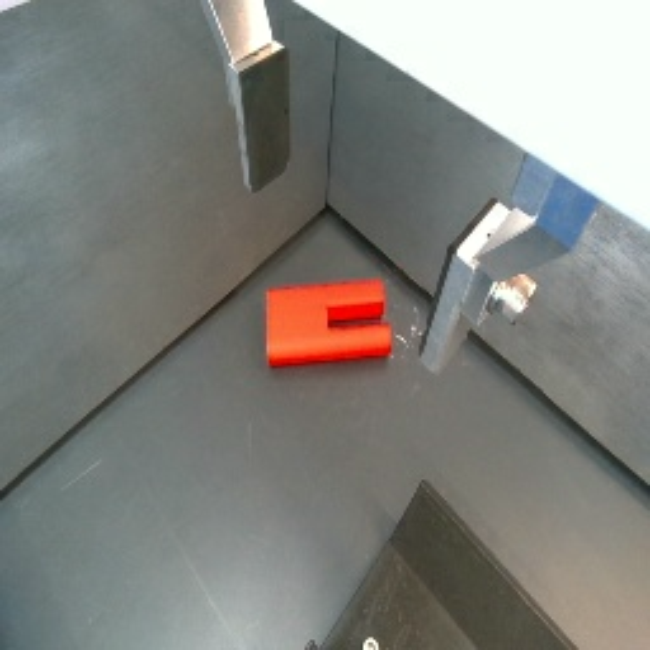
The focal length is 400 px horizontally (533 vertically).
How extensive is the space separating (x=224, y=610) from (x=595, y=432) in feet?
0.907

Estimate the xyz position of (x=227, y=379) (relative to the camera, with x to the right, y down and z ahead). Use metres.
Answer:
(-0.074, 0.032, 0.325)

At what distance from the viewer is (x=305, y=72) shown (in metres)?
0.384

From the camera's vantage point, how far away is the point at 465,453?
0.969 ft

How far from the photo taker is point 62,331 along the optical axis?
0.957ft

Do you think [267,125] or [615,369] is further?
[615,369]

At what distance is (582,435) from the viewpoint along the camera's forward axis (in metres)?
0.301

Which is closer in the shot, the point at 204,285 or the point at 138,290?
the point at 138,290

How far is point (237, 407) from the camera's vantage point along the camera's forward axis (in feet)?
1.030

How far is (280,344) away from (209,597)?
5.61 inches

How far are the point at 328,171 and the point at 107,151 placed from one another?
0.201 m

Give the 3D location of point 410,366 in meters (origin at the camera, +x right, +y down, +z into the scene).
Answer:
(0.077, 0.024, 0.330)

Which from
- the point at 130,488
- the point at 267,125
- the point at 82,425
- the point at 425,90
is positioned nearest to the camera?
the point at 267,125

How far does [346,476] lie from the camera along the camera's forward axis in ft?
0.946

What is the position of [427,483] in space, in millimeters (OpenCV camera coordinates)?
(69, 73, 249)

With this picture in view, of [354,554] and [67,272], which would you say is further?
[67,272]

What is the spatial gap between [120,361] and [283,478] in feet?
0.482

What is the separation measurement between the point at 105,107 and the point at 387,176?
0.782 feet

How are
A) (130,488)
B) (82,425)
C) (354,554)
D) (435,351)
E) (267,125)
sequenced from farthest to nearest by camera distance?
1. (82,425)
2. (130,488)
3. (354,554)
4. (267,125)
5. (435,351)

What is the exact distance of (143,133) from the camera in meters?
0.313

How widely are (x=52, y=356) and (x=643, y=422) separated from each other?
0.425 meters

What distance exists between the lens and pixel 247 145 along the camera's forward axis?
16.2 cm

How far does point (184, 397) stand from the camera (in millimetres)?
318
